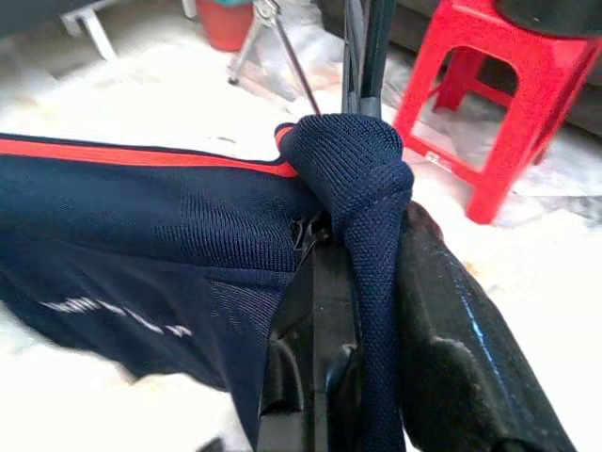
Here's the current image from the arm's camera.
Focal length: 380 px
Camera distance of the point at x=165, y=186 in m?
0.118 m.
Camera distance of the point at x=446, y=289 in m?
0.060 m.
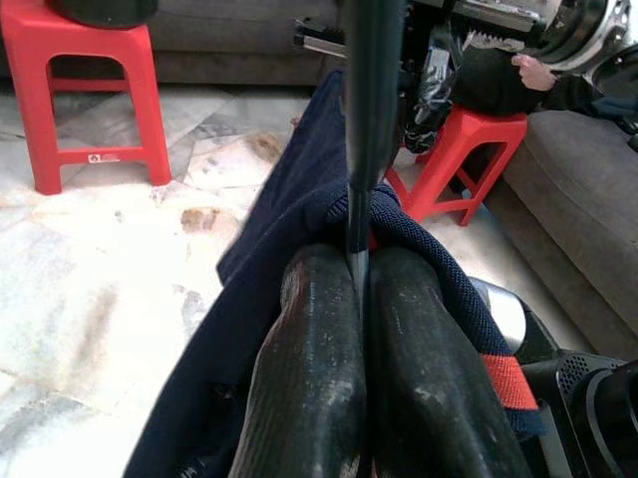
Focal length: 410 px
Camera distance of the point at x=159, y=147 in m?
1.063 m.
Camera distance of the point at x=109, y=402 in m?
0.794 m.
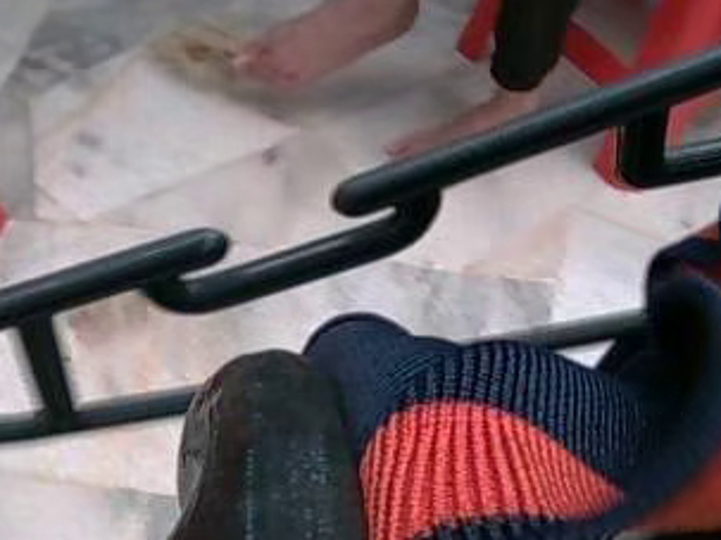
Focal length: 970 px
Camera distance of the point at x=579, y=438 in m?
0.070 m.
Camera distance of the point at x=15, y=39 in m?
1.228 m.
